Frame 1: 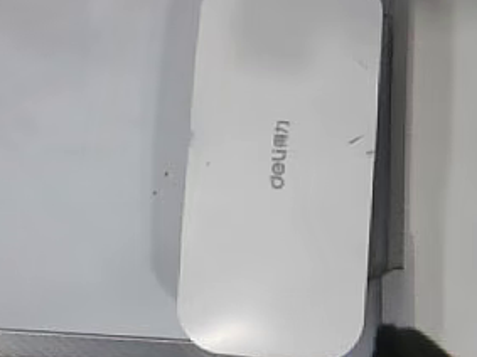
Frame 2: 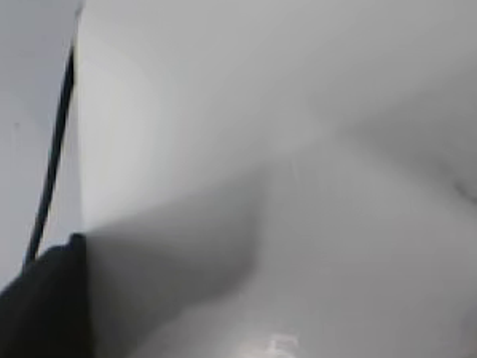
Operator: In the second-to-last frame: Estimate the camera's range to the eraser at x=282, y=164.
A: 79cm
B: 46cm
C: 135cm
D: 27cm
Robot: D: 27cm
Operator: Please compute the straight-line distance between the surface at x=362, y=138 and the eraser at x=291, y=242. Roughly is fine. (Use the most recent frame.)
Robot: 2cm.
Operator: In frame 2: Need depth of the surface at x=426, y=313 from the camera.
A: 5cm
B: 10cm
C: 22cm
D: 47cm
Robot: B: 10cm
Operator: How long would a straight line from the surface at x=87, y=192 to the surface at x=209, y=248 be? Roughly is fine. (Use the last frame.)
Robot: 2cm.
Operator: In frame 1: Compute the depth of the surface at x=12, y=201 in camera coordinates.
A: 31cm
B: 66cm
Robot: A: 31cm
